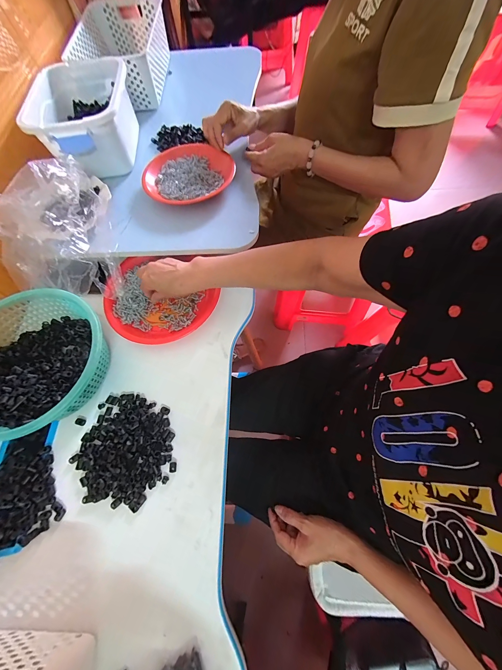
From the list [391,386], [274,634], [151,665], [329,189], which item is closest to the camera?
[391,386]

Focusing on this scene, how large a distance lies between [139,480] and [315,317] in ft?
2.790

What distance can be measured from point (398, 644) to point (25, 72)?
5.154 feet

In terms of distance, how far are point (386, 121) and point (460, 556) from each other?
549 millimetres

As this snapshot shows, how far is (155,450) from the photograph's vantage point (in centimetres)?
40.1

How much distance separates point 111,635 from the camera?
32.8 centimetres

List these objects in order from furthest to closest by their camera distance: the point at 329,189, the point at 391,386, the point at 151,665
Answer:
the point at 329,189 > the point at 151,665 > the point at 391,386

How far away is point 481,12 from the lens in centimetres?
30.1

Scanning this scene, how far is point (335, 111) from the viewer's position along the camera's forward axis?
44.9cm

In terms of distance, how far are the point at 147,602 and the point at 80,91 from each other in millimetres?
1065

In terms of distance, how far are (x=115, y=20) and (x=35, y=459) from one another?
1245mm

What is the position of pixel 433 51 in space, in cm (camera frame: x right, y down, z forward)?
(33.3, -51.6, 45.6)

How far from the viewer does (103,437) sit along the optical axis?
1.370ft

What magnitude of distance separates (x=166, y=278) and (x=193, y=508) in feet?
1.190

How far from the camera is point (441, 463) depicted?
0.218 metres

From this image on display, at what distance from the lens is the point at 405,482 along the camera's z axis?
246mm

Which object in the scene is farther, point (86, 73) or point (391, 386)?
point (86, 73)

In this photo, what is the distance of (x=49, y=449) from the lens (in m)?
0.424

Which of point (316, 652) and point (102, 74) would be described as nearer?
point (102, 74)

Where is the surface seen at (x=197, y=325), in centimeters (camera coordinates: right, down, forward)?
(-10.3, -1.8, 48.0)

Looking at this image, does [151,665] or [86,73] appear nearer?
[151,665]

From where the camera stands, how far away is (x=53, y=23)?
67.1 centimetres

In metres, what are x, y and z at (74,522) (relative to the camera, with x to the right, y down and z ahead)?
(-0.269, 0.285, 0.381)
